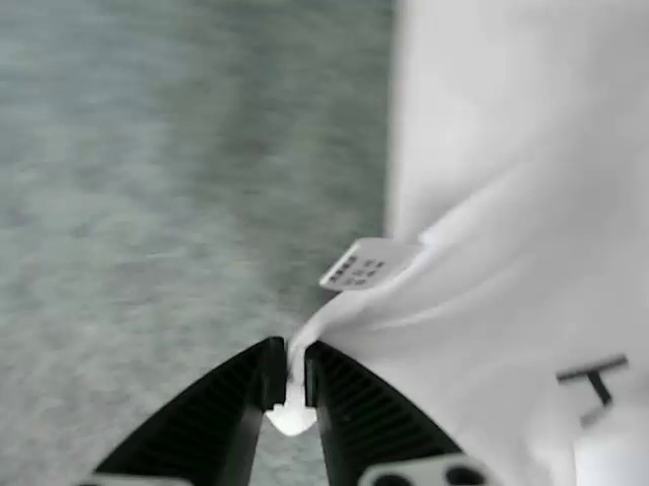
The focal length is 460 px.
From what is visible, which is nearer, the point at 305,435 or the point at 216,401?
the point at 216,401

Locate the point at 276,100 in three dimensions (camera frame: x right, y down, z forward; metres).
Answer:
(-0.010, -0.036, 0.121)

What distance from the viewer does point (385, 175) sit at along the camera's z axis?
13.0 cm

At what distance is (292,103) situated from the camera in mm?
121

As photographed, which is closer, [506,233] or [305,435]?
[506,233]

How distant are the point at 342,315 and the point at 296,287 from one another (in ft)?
0.056

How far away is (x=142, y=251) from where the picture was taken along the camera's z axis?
14.0cm

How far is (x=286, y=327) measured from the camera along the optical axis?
0.151 m

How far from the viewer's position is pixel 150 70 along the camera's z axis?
0.118m

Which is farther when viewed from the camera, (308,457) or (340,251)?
(308,457)

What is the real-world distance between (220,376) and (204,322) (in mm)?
52

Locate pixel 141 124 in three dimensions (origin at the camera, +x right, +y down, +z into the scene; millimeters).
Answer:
(-46, -31, 124)

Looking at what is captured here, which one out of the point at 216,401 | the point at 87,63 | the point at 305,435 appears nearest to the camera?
the point at 216,401

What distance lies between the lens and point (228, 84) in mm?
120

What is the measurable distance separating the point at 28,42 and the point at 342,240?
9.7cm

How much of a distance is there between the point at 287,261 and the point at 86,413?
98 millimetres

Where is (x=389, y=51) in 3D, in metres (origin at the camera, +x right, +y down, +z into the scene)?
(0.019, -0.047, 0.116)

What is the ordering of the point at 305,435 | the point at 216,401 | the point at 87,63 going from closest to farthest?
1. the point at 216,401
2. the point at 87,63
3. the point at 305,435

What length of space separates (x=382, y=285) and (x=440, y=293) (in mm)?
18

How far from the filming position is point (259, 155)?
12.7 centimetres

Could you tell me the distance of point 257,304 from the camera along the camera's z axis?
14.7cm

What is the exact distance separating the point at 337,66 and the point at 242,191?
0.043 meters

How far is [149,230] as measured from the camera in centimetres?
13.7
